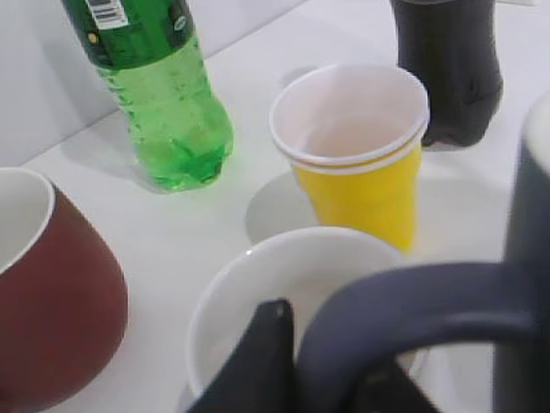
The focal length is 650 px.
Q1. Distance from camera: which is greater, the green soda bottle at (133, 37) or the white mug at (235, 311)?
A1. The green soda bottle, by depth.

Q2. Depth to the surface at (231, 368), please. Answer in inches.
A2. I'd estimate 3.7 inches.

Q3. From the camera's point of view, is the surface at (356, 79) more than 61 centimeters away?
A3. no

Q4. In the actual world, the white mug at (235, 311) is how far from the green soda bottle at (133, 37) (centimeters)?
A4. Roughly 16.2 centimeters.

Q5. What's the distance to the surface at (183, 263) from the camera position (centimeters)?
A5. 36.5 centimeters, roughly.

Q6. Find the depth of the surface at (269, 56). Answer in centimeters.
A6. Estimated at 49.6 centimeters.

